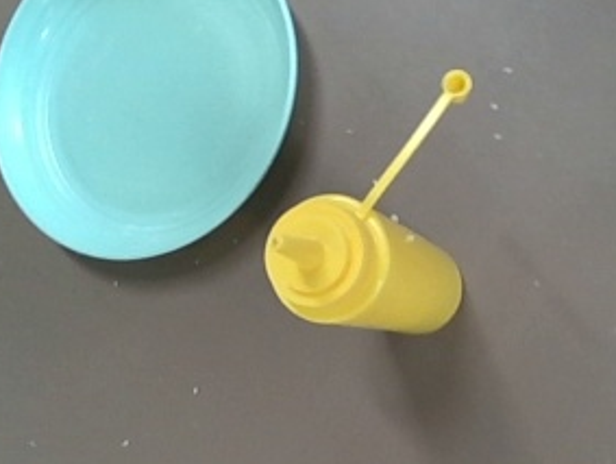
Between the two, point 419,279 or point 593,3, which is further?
point 593,3

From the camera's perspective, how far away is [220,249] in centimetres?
48.3

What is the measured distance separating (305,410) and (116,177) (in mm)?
180

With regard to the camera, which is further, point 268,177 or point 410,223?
point 268,177

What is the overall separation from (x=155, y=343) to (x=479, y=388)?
0.621ft

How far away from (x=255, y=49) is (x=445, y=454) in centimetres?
24.5

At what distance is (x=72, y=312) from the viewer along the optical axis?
51.3 centimetres

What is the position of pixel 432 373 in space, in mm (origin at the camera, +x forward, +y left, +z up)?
(428, -64, -73)

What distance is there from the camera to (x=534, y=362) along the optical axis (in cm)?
41.1

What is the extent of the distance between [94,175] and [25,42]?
0.093 metres

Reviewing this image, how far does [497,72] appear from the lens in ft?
1.444

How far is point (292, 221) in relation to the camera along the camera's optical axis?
30.4cm

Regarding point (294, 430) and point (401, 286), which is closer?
point (401, 286)

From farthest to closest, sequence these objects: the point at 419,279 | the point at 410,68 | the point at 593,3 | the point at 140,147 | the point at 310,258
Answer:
1. the point at 140,147
2. the point at 410,68
3. the point at 593,3
4. the point at 419,279
5. the point at 310,258

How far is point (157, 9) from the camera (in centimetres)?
51.2

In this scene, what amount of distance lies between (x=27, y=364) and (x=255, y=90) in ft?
0.715

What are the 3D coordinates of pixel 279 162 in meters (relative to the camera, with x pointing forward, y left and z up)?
(0.478, 0.015, 0.038)

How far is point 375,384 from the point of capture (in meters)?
0.438

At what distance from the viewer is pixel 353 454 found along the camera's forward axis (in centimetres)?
43.7

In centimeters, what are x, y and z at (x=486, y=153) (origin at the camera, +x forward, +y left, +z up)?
(43.5, -9.3, 4.0)

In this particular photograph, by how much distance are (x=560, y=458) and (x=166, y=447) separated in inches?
8.61

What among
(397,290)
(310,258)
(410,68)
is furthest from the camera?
(410,68)

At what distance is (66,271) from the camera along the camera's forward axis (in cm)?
51.9
